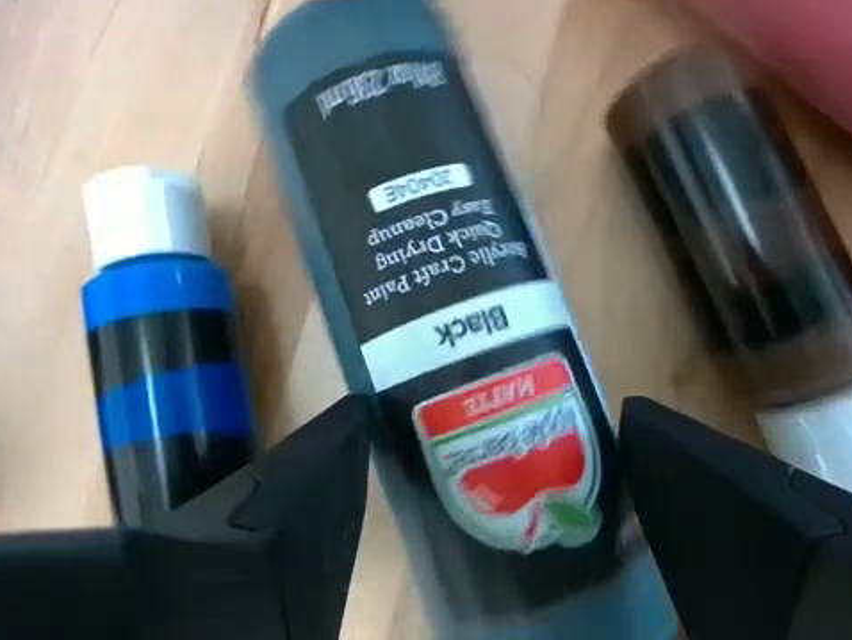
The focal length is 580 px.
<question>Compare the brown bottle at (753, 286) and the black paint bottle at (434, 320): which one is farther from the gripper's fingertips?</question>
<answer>brown bottle</answer>
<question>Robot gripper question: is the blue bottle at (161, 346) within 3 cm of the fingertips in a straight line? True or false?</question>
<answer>False.</answer>
